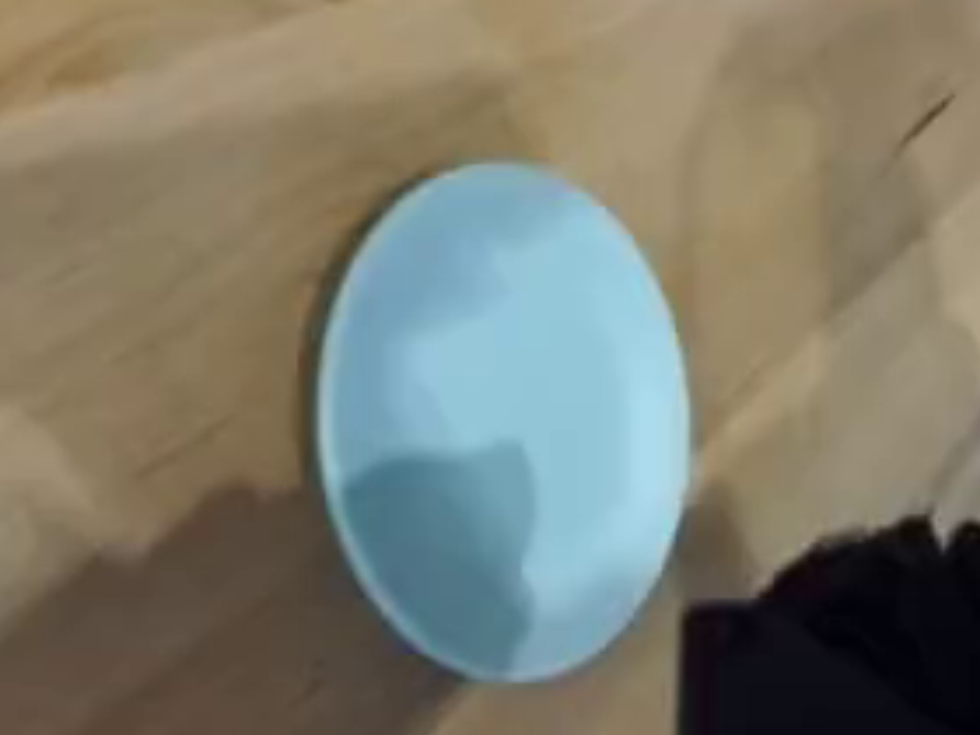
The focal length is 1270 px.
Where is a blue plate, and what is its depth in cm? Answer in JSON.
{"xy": [502, 358], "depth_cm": 27.9}
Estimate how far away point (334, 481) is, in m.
0.241
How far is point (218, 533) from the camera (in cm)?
23.0
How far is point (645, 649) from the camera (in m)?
0.325
